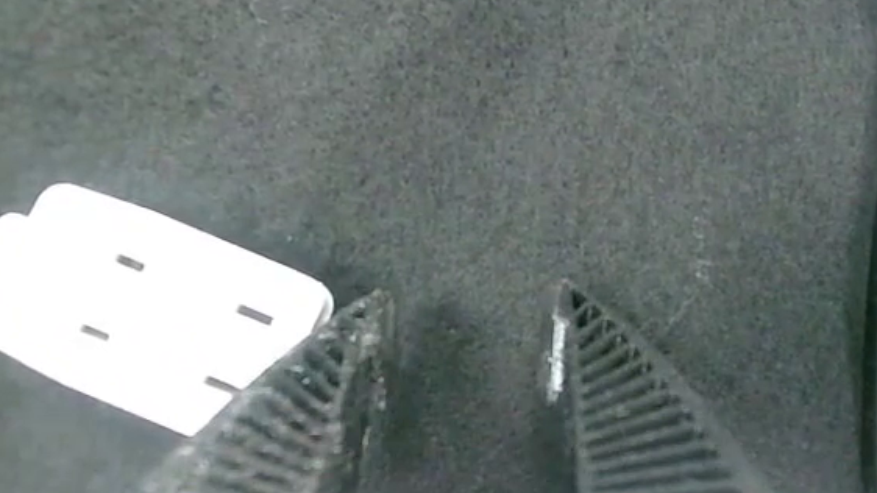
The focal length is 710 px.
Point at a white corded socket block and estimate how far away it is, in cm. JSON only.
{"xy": [130, 306], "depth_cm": 11.6}
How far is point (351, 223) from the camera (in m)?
0.138
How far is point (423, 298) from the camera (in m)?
0.138
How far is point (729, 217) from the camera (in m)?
0.151
